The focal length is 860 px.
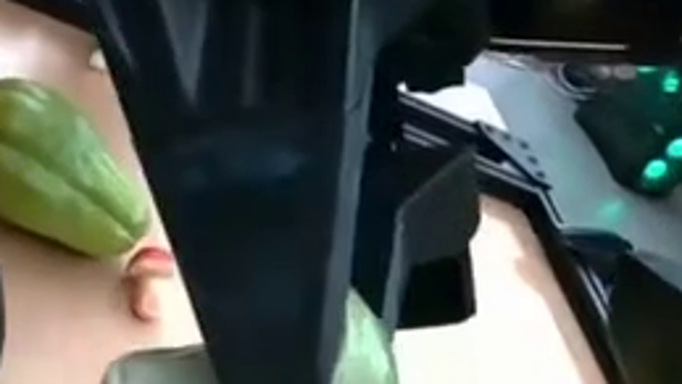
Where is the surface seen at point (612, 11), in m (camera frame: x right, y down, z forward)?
(0.056, -0.038, 0.190)

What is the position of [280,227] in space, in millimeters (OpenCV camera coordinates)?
(-9, 5, 123)

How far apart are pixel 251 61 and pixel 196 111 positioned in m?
0.012

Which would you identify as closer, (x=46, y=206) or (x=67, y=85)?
(x=46, y=206)

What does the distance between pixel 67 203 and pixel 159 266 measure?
0.202 feet

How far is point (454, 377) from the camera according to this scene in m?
0.544

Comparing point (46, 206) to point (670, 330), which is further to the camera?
point (46, 206)

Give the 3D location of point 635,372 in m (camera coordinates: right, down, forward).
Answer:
(0.032, 0.020, 0.099)

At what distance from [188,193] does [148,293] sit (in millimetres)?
317

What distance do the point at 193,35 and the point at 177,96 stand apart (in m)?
0.010

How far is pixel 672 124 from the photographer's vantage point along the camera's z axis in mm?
3254

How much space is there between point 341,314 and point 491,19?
9.8 centimetres

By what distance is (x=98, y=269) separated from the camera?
0.429 m

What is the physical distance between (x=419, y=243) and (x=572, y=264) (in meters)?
0.535

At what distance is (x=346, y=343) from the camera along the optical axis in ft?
0.415

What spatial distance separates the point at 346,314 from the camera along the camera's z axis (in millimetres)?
123

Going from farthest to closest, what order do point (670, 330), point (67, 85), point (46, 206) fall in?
point (67, 85), point (46, 206), point (670, 330)

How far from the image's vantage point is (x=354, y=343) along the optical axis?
0.130 metres

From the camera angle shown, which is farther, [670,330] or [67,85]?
[67,85]

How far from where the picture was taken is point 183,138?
129 millimetres

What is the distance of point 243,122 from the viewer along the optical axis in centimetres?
13.0

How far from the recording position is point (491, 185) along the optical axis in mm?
738

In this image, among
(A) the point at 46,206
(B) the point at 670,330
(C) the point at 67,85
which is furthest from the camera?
(C) the point at 67,85
